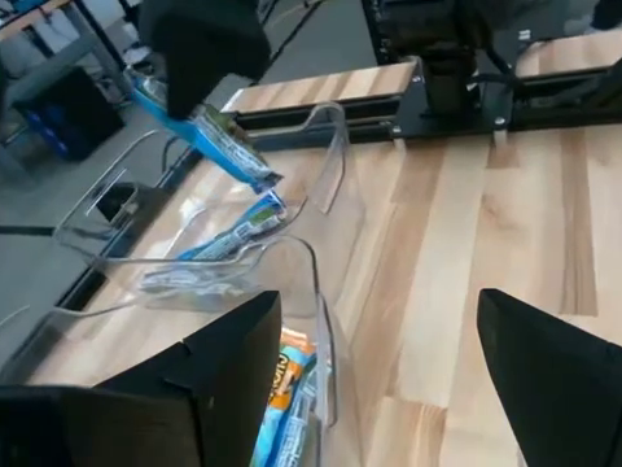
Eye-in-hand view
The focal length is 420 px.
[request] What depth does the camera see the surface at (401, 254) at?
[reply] 14.4 inches
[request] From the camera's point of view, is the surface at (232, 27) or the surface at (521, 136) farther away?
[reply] the surface at (521, 136)
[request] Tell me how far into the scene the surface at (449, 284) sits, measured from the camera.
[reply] 12.9 inches
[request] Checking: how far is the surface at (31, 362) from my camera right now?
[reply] 17.1 inches
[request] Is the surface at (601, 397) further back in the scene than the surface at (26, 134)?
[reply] no
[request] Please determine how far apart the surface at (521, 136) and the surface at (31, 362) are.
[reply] 21.3 inches
